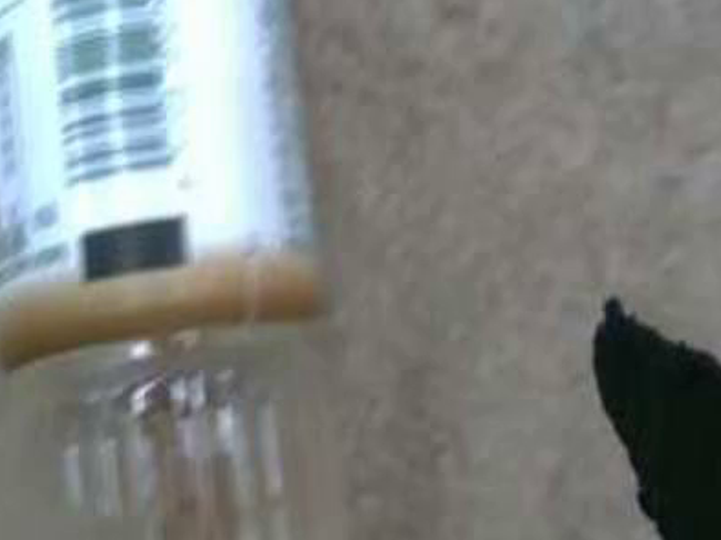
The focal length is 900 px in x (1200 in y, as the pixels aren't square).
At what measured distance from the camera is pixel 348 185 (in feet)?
0.528

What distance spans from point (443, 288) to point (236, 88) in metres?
0.060

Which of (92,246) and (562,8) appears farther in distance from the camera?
(562,8)

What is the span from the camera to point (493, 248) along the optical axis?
165 millimetres

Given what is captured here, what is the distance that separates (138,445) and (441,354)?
65 millimetres

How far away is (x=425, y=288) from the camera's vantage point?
0.162m

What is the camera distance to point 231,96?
0.113 m

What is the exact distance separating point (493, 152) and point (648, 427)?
0.054 m

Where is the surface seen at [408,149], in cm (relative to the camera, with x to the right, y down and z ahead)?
(0.8, -1.6, 16.4)

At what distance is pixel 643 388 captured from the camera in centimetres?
12.5

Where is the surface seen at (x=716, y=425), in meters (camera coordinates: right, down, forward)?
(0.039, 0.014, 0.112)

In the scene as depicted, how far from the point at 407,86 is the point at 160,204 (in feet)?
0.219

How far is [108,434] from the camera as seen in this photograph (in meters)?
0.113

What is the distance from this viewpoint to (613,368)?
0.133m

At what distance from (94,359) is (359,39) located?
0.241 ft

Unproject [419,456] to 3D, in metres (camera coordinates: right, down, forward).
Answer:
(0.010, 0.024, 0.160)

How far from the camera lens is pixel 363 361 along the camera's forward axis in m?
0.159

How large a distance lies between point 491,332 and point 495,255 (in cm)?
1.0

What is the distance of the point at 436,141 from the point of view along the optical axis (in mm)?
165
